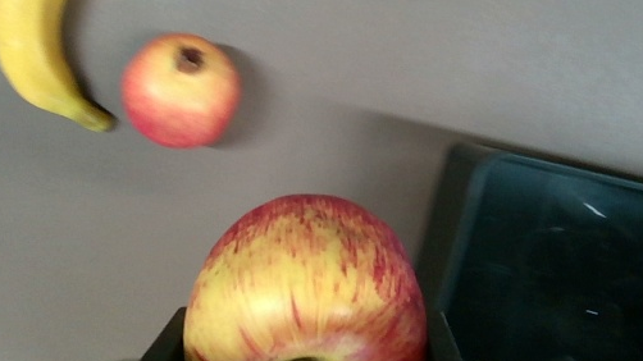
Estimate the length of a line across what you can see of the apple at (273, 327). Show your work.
Actual size ≈ 6.4 cm
Edges: (185, 327), (425, 327)
Size in pixels = 425 - 185 = 240 px
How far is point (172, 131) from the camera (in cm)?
32.1
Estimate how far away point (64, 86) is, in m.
0.36
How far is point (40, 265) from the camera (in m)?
0.42
